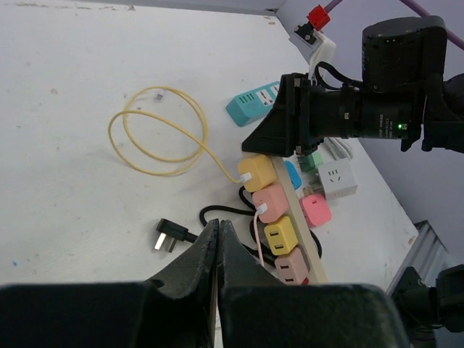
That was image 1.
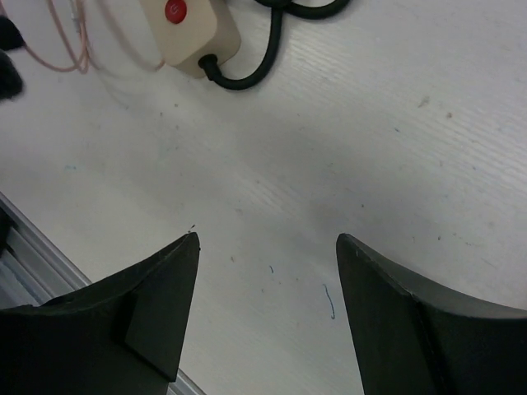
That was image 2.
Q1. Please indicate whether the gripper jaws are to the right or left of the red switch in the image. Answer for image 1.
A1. left

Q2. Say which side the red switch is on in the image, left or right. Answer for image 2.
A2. left

